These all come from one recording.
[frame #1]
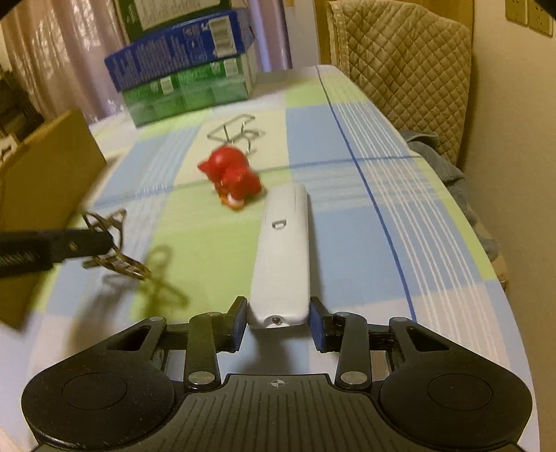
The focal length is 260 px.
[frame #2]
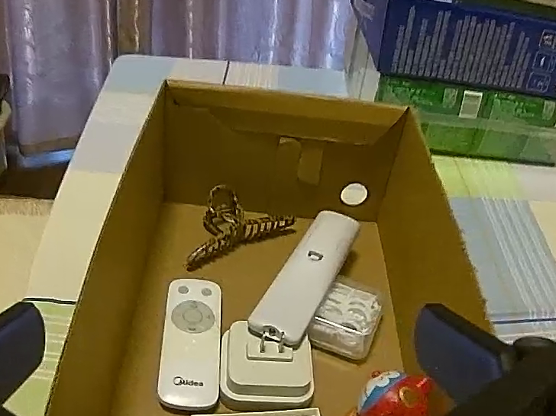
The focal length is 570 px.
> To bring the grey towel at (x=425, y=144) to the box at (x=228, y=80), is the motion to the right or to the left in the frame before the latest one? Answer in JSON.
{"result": "left"}
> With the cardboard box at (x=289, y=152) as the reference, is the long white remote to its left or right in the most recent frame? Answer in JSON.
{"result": "left"}
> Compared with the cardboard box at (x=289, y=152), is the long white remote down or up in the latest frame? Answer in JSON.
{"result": "down"}
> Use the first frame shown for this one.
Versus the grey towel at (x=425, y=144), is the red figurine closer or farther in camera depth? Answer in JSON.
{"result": "closer"}
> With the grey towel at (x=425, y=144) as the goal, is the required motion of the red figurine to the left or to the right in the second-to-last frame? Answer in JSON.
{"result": "right"}
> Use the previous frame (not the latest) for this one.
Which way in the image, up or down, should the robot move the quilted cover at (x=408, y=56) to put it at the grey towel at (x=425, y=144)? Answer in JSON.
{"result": "down"}
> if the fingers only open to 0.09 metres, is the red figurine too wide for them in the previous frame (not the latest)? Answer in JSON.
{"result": false}
